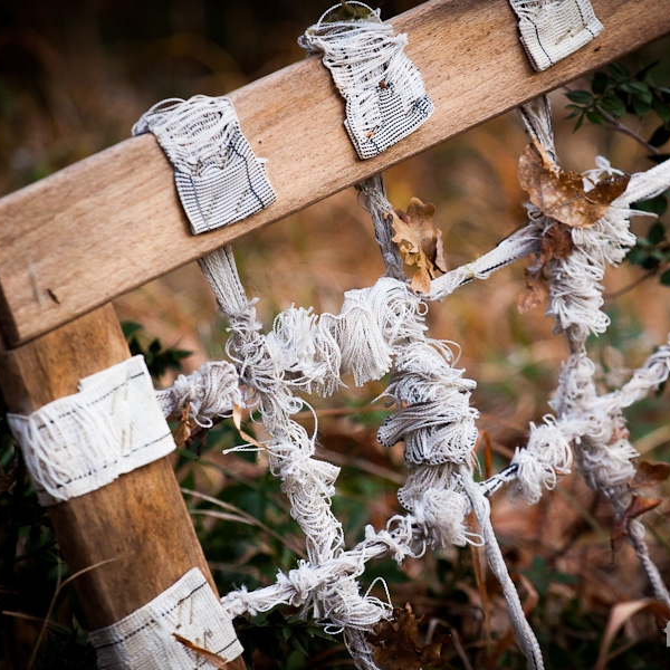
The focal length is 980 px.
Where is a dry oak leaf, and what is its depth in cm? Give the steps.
Location: (565, 190)
Edge pixels: (518, 169), (608, 208)
Span in pixels = √((608 − 518)² + (208 − 169)²) = 98 px
Physical span ≈ 4.5 cm
Depth = focal length × physical span ÷ span in pixels = 980 × 4.5 ÷ 98 = 45.0 cm
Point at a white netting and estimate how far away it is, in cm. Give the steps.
Location: (94, 432)
Edge pixels: (29, 470), (154, 396)
Span in pixels = √((154 − 29)² + (470 − 396)²) = 145 px
Physical span ≈ 5.8 cm
Depth = focal length × physical span ÷ span in pixels = 980 × 5.8 ÷ 145 = 39.2 cm
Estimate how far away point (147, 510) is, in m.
0.412
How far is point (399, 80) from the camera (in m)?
0.430
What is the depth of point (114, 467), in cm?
39.9
